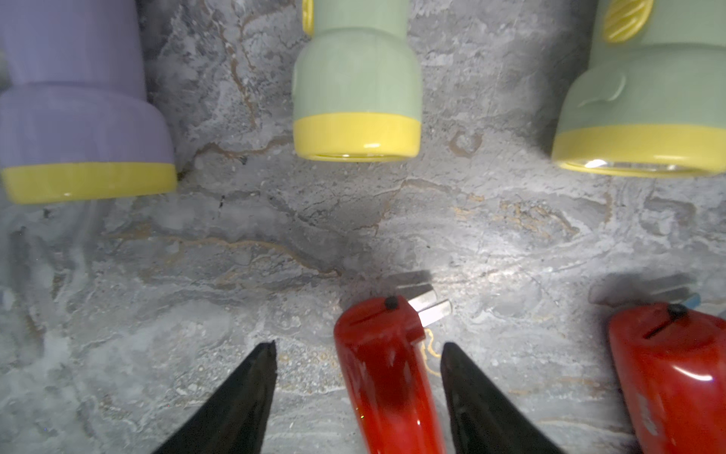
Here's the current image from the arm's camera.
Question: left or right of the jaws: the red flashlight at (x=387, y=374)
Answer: Right.

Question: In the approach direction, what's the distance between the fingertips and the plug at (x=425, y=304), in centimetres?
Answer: Approx. 3.5 cm.

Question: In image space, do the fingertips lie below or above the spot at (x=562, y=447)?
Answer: Above.

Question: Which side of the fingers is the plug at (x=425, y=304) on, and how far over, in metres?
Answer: 0.035 m right.

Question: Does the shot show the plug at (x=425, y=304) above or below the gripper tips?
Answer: Above.

